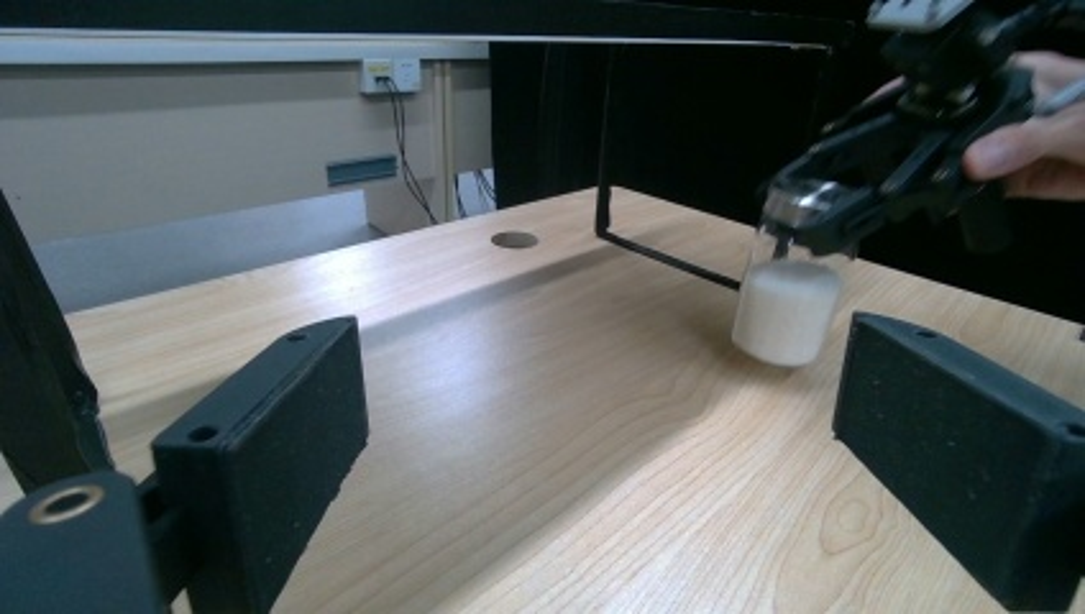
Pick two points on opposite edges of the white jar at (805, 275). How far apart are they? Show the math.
Physical size ≈ 7.9 cm
Edges: (748, 259), (844, 286)
Apparent size = √((844 − 748)² + (286 − 259)²) = 100 px
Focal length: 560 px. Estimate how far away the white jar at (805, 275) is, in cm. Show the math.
Distance from the camera = focal length × physical size / apparent size = 560 × 7.9 / 100 = 44.2 cm
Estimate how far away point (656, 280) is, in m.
0.65
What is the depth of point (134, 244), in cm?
234.2
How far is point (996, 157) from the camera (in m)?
0.35
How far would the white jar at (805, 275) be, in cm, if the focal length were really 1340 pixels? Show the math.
Distance from the camera = focal length × physical size / apparent size = 1340 × 7.9 / 100 = 105.9 cm
